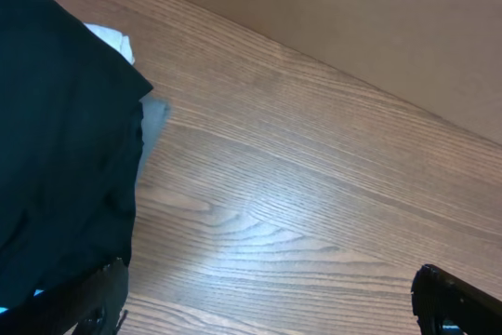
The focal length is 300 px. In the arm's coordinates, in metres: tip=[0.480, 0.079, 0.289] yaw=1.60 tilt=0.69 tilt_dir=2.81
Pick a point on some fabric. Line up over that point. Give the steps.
Fabric: pixel (58, 134)
Where the gripper would land: (203, 237)
Gap right in the image ≈ -0.117 m
Gap up in the image ≈ 0.077 m
Image right, in the arm's axes = (cos(yaw), sin(yaw)) = (cos(1.60), sin(1.60)) = (-0.029, 1.000)
Image up, in the arm's axes = (-sin(yaw), cos(yaw)) = (-1.000, -0.029)
Move = gap right × image right + gap up × image up = -0.117 × (-0.029, 1.000) + 0.077 × (-1.000, -0.029) = (-0.074, -0.119) m
Goal = tip + move = (0.480, 0.079) + (-0.074, -0.119) = (0.406, -0.040) m
Length of the move = √((-0.074)² + (-0.119)²) = 0.140 m
Lined up before moving (within 0.02 m)? 0.140 ≥ 0.02, so no
